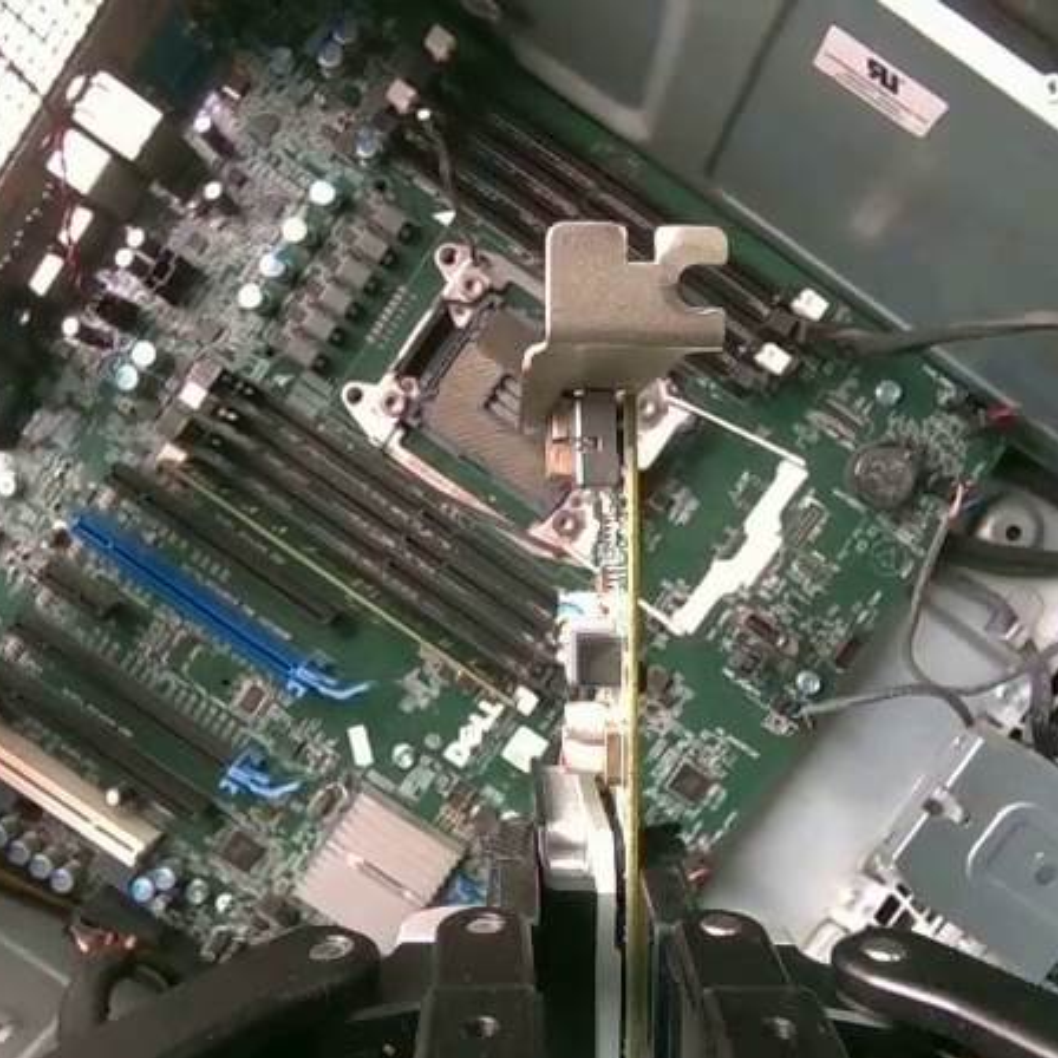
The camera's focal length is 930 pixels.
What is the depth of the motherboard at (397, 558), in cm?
31.3
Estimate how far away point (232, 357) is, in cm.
31.4
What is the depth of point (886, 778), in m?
0.335
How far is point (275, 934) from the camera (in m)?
0.326
